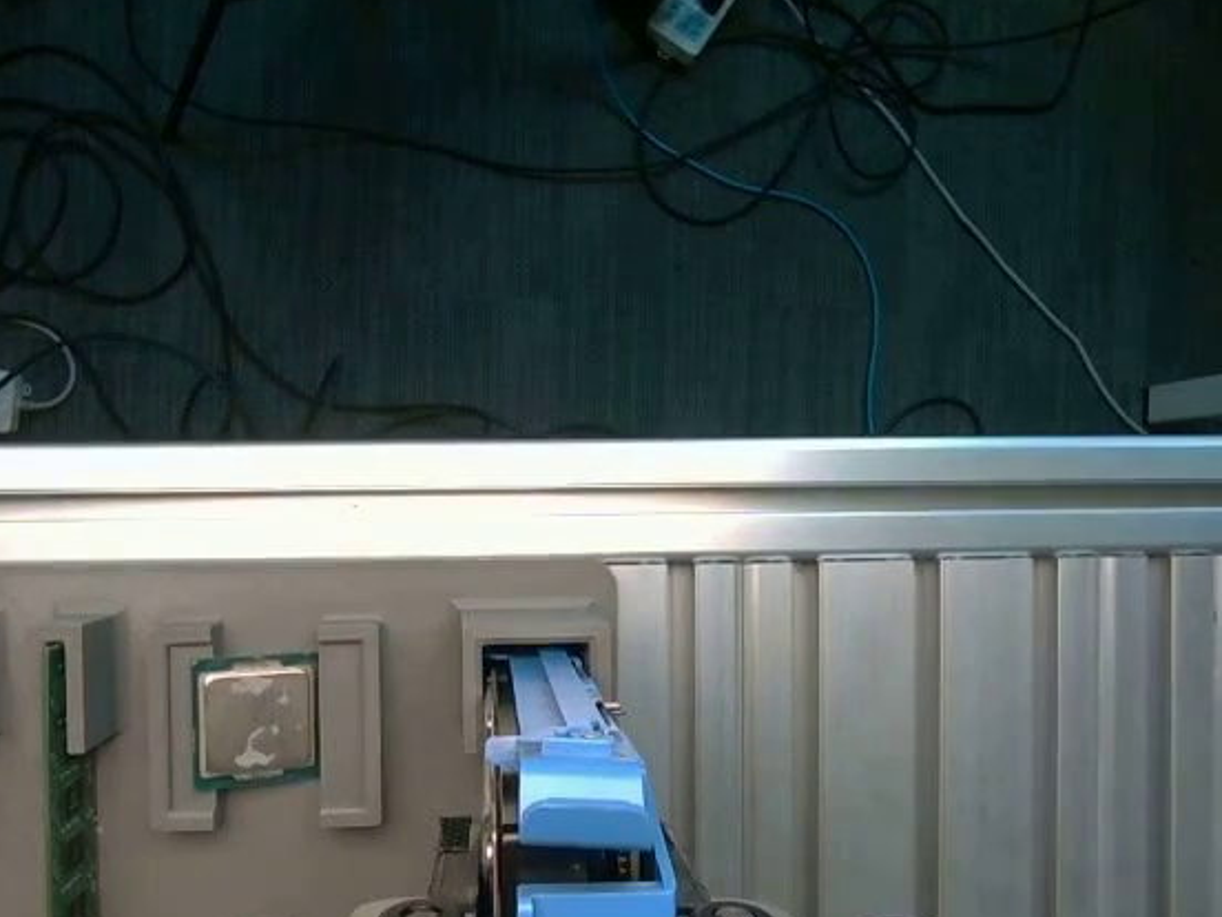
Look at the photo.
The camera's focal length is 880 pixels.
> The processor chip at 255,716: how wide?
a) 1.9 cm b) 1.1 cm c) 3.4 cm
c)
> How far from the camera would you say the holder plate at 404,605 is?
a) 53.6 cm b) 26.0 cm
b)
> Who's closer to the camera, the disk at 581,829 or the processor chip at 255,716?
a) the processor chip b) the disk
b)
